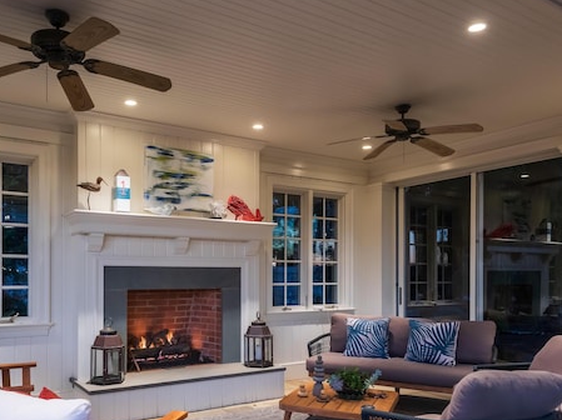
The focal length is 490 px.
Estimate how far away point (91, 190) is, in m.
4.426
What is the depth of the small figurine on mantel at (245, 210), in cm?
531.2
